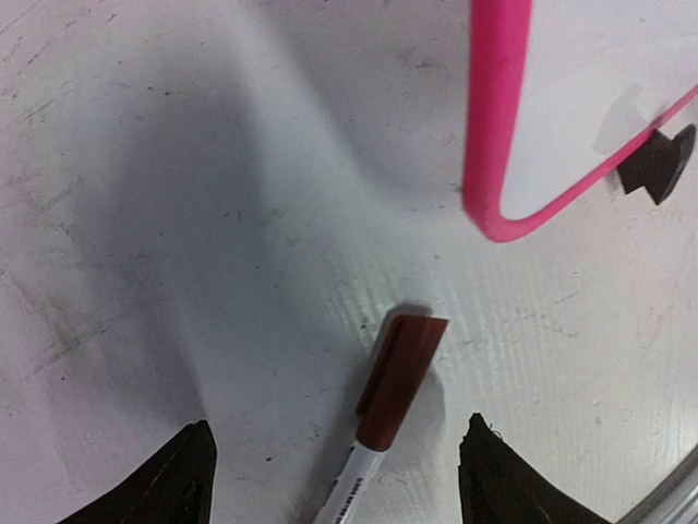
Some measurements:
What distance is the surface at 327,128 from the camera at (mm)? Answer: 104
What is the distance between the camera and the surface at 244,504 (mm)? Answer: 101
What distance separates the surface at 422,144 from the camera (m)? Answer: 0.108
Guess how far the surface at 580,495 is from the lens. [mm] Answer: 120
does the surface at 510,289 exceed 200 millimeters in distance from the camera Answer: no
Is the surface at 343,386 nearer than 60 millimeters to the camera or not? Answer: no
